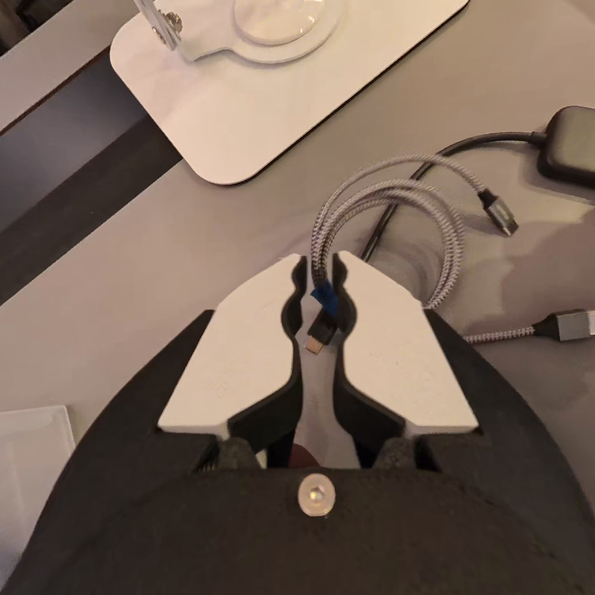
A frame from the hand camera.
Of the surface at <98, 141> and the surface at <477, 429>, which has the smaller depth? the surface at <477, 429>
Of the surface at <82, 90> and the surface at <304, 220>, which has the smaller depth? the surface at <304, 220>
In three-dimensional space, how far apart are the surface at <477, 429> and the surface at <88, 332>? 217 mm
Guess how far the surface at <92, 252> is from the lens. 210 mm
Tell me the distance from the viewpoint to the surface at <88, 332>. 202 mm
